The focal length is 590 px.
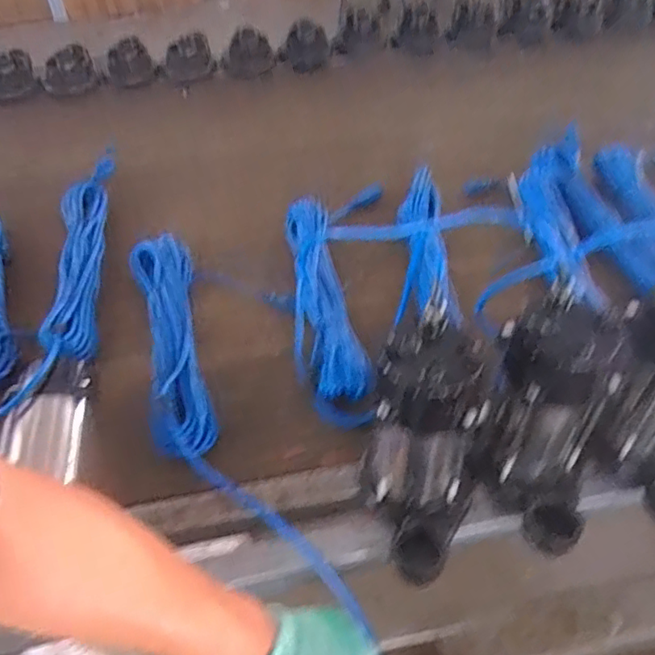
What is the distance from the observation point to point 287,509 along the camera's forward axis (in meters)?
0.66

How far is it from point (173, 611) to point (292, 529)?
247 mm

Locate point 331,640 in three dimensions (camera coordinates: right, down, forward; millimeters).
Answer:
(4, 249, 471)

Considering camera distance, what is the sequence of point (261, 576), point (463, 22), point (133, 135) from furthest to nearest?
1. point (463, 22)
2. point (133, 135)
3. point (261, 576)

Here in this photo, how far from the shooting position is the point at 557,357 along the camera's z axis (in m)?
0.50

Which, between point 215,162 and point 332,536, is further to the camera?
point 215,162

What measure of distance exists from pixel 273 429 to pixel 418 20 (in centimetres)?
100.7

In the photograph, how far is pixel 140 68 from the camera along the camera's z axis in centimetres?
127.0

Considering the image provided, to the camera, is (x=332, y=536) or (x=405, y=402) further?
(x=332, y=536)

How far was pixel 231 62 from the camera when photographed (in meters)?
1.28

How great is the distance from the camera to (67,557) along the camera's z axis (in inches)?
14.68

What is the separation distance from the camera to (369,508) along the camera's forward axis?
64.6 cm

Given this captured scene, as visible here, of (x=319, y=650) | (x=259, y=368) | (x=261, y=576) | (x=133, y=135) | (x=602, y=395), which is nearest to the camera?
(x=319, y=650)

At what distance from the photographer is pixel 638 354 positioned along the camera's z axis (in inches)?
22.73

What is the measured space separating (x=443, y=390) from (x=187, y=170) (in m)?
0.80

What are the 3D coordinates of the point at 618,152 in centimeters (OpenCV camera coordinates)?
(48.2, -29.0, 98.3)

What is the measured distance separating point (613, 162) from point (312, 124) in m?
0.59

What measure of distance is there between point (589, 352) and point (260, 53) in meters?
1.10

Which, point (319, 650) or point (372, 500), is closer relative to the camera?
point (319, 650)

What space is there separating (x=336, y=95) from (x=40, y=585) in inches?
45.16

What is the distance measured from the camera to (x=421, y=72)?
128.8 centimetres

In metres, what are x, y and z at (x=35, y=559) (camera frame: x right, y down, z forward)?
(-0.180, 0.143, 0.364)

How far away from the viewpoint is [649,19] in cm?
129.1
